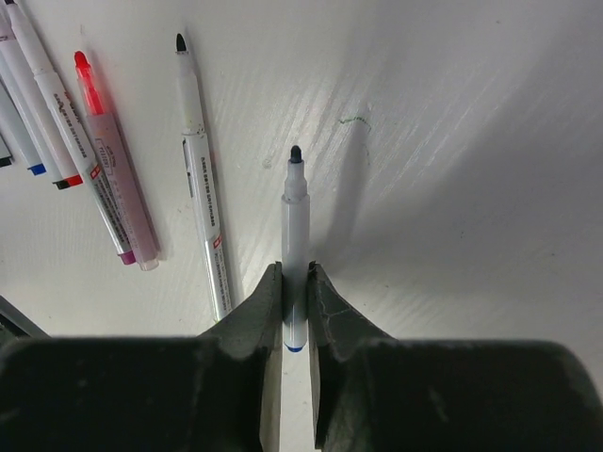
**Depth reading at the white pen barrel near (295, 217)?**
About 0.120 m.

